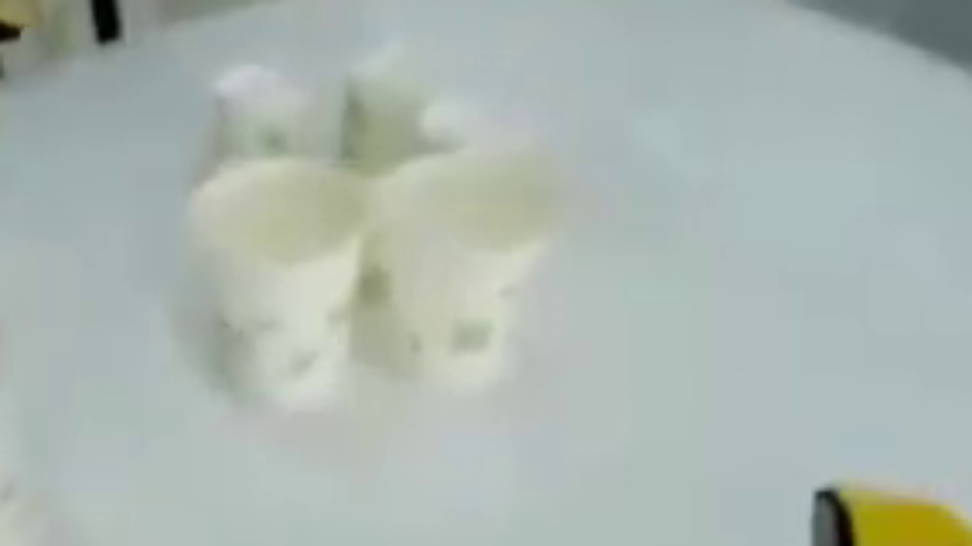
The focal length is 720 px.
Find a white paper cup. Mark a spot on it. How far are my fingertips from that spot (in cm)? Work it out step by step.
Where the fingertips would meet: pixel (443, 468), depth ≈ 12.8 cm
White paper cup: pixel (274, 223), depth ≈ 29.2 cm
Ahead = object depth − fingertip depth = 29.2 − 12.8 = 16.4 cm
Right of the fingertips ≈ -5.5 cm
Down from the fingertips ≈ -3.5 cm
Straight-line distance = √(ahead² + right² + down²) = √(16.4² + (-5.5)² + (-3.5)²) = 17.6 cm
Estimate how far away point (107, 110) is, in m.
0.560
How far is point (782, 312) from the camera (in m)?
0.352
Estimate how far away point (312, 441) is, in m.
0.284
